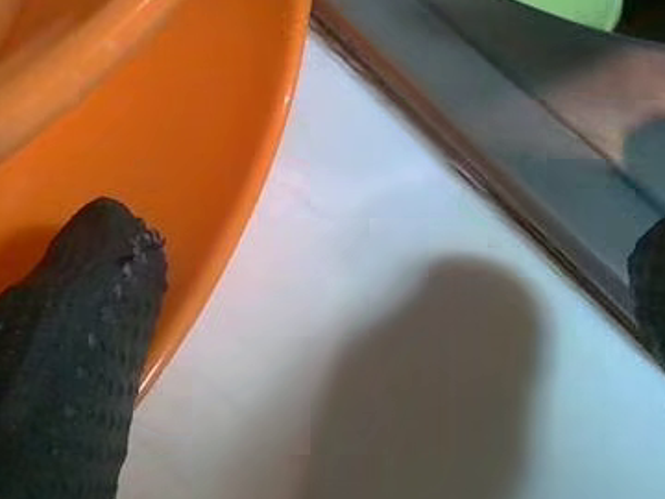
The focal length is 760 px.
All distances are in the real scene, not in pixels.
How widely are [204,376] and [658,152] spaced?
0.09 meters

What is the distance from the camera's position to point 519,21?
0.15m

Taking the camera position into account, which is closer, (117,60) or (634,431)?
(117,60)

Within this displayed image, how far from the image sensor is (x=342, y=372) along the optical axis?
114 millimetres

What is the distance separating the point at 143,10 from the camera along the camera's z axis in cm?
6.4

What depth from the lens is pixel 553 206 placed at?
130 millimetres

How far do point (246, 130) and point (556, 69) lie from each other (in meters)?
0.07

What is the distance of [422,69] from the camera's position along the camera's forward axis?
0.14 metres

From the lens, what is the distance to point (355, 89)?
142 millimetres

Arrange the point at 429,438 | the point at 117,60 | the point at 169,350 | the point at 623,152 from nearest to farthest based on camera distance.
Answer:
the point at 117,60, the point at 169,350, the point at 429,438, the point at 623,152

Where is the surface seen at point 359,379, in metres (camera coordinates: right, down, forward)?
(0.004, 0.019, 0.114)

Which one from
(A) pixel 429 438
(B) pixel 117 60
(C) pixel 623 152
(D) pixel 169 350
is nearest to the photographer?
(B) pixel 117 60

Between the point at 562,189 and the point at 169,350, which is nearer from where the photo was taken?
the point at 169,350

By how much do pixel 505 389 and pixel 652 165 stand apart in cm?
5.2

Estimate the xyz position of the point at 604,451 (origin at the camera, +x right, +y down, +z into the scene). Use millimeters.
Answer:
(40, 30, 113)

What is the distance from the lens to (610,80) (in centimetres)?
14.4

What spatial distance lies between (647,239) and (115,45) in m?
0.07

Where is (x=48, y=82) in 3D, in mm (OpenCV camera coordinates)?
(-23, -14, 60)

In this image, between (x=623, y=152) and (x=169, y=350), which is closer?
(x=169, y=350)

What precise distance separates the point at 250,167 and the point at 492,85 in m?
0.06

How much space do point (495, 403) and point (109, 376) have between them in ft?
0.20

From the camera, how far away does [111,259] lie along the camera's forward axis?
0.08 meters

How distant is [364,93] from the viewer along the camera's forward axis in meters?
0.14
